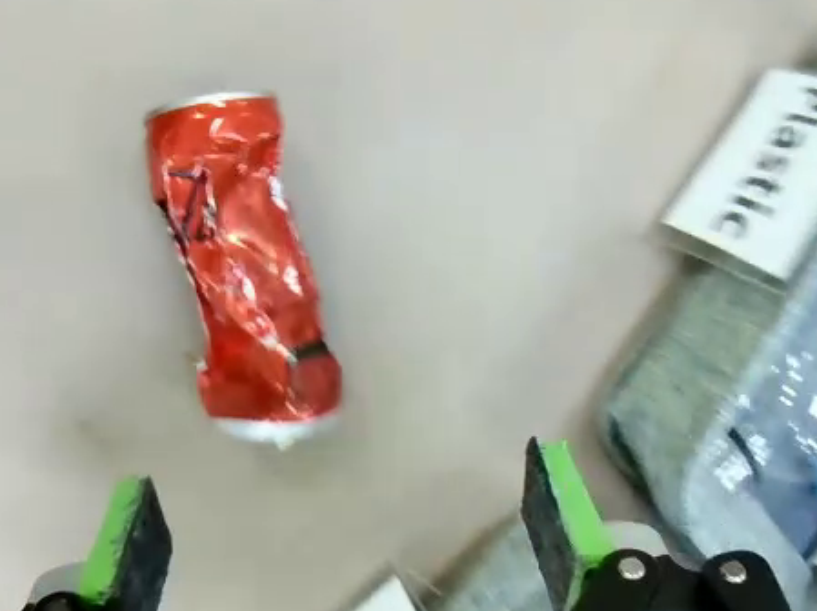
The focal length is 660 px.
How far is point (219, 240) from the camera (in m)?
0.228
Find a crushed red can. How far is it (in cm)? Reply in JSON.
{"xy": [242, 271], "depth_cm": 23.1}
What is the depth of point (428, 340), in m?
0.279
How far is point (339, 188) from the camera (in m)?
0.269
